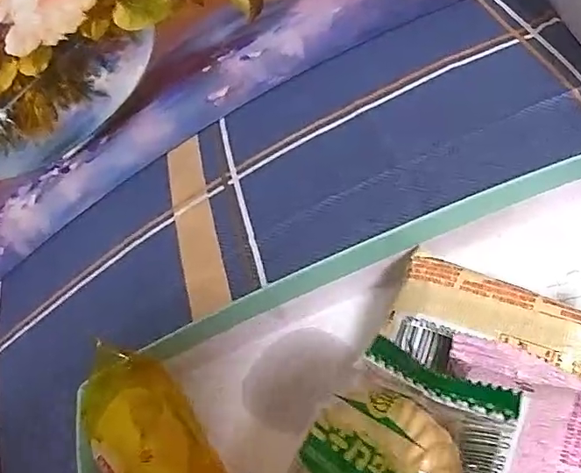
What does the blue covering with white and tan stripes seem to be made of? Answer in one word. Fabric
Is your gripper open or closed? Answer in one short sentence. I can't tell, because no gripper fingers are clearly visible in the picture.
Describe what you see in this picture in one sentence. Several snack-like packages lie in a white container with a pale green rim, next to a blue striped cloth and a painted picture of flowers.
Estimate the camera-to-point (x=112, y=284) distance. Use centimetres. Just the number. 34.0
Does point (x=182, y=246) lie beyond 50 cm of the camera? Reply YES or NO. NO
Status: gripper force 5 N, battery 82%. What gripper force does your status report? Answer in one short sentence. The gripper force is 5 N.
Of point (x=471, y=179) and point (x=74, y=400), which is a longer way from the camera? point (x=74, y=400)
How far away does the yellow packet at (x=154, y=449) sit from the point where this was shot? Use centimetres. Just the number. 20.3
